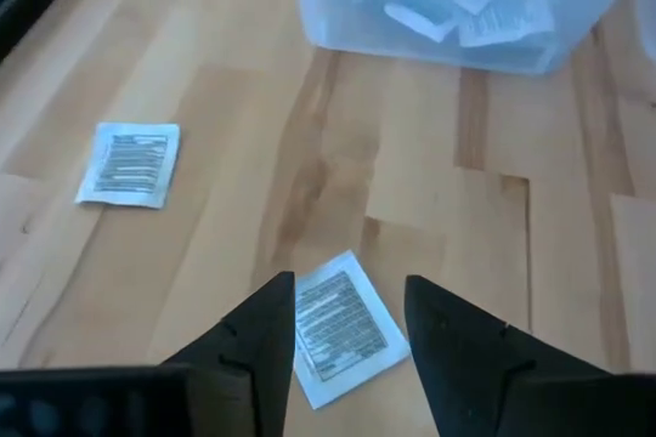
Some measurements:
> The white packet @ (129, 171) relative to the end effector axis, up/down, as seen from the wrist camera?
up: 5 millimeters
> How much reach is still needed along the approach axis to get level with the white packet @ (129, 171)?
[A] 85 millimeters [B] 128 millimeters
B
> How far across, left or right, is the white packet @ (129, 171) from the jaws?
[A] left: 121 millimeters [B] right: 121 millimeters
A
